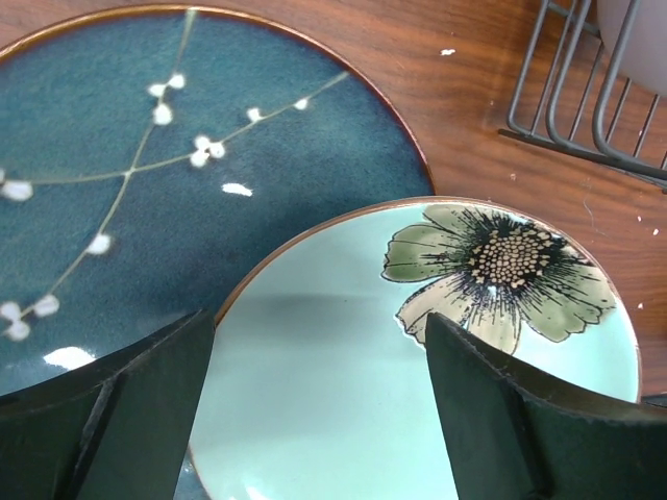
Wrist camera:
Measure how far the flower plate @ column 318, row 410 is from the gripper's fingertips. I need it in cm.

5.7

